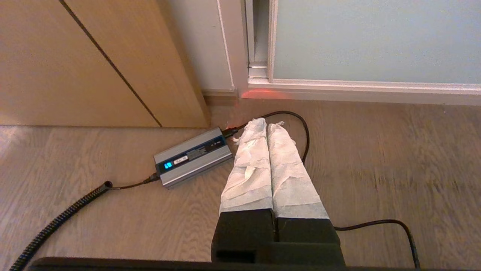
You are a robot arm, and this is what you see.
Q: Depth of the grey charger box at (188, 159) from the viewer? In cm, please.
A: roughly 74.3 cm
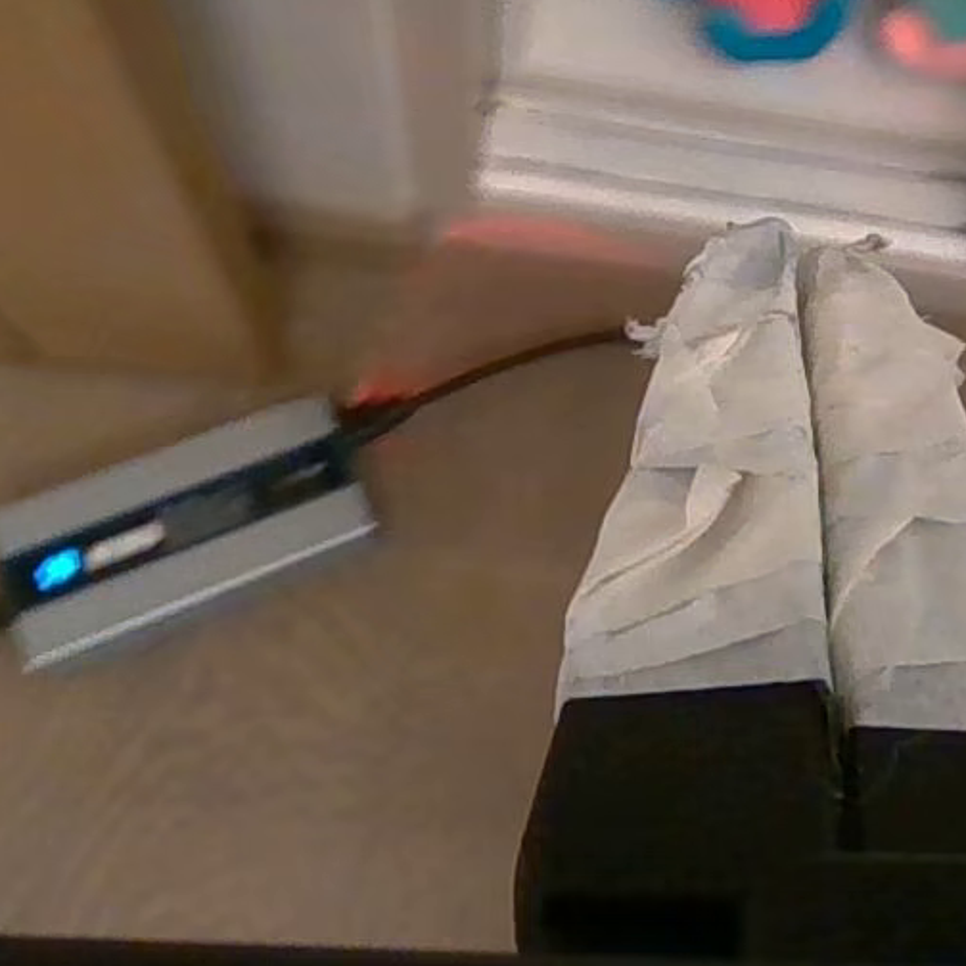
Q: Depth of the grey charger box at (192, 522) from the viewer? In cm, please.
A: roughly 80.3 cm
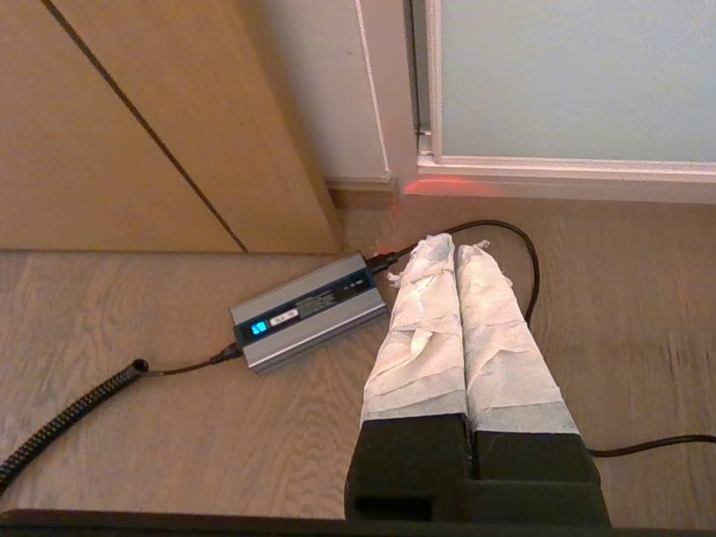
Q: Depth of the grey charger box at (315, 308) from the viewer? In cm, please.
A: roughly 74.7 cm
